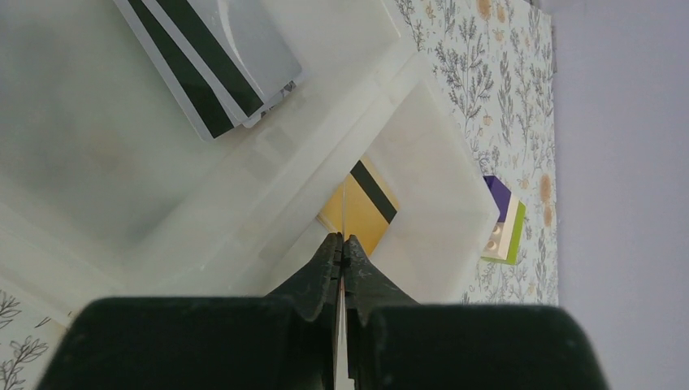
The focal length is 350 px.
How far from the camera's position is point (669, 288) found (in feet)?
1.386

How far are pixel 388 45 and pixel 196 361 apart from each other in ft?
0.518

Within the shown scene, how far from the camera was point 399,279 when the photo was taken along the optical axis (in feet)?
0.723

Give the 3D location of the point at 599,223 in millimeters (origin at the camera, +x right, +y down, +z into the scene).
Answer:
(344, 34, 470)

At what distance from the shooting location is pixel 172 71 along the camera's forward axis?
0.164 m

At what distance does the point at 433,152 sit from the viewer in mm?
202

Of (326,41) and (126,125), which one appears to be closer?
(126,125)

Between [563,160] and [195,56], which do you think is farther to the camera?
[563,160]

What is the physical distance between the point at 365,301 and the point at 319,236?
0.473ft

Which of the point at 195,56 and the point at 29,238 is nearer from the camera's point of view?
the point at 29,238

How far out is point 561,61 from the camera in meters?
0.481

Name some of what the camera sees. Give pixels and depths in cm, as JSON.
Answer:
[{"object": "thin card", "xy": [343, 203], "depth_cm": 22.8}, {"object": "white translucent bin", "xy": [439, 162], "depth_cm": 20.6}, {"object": "yellow-orange credit card", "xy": [361, 212], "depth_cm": 23.9}]

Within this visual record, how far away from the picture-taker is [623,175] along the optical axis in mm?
443

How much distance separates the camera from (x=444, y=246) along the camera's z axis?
0.217m

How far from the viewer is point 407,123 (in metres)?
0.196

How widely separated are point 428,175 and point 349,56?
3.42 inches

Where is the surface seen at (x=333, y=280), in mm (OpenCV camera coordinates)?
(-3, 22, 94)

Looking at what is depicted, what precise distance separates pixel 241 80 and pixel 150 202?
0.077 m
